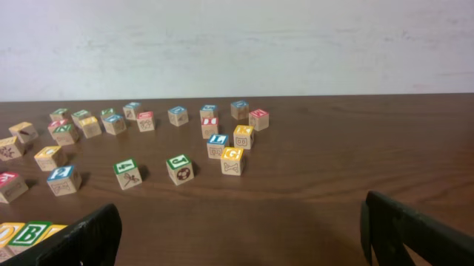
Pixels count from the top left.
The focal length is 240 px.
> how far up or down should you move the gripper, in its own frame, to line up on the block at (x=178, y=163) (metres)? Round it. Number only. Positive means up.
-0.12
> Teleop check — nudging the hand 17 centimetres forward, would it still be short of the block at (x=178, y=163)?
Yep
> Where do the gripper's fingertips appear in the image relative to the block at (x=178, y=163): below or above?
Below
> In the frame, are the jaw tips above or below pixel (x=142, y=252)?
Above
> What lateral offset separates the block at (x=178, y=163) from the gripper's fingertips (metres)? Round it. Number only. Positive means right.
-0.08
